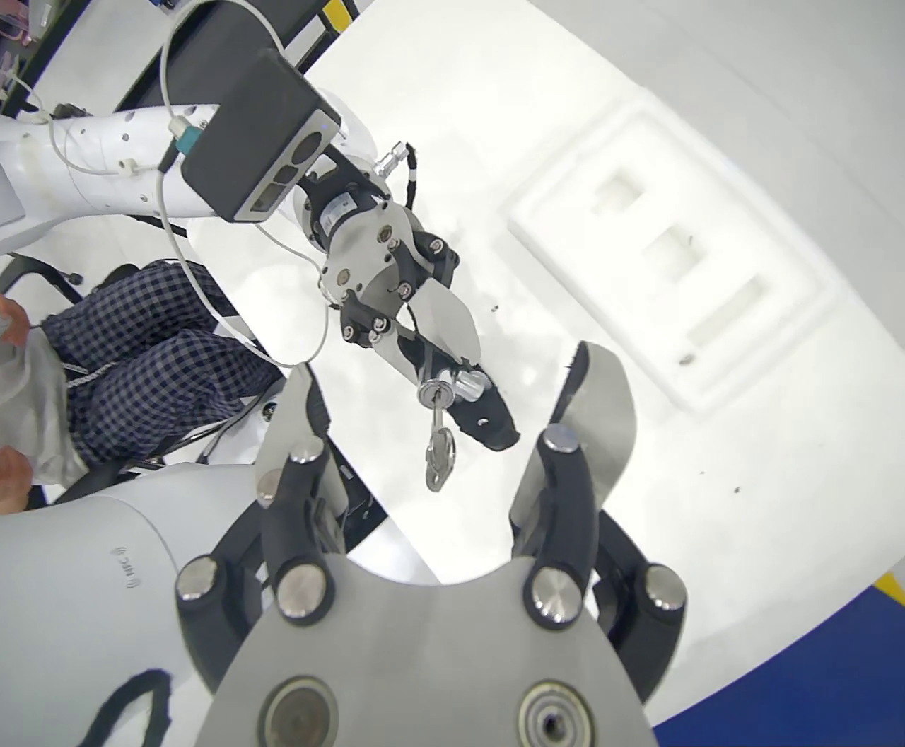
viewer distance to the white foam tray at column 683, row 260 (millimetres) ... 349
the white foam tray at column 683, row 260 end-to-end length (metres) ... 0.316
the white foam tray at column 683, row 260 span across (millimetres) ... 220
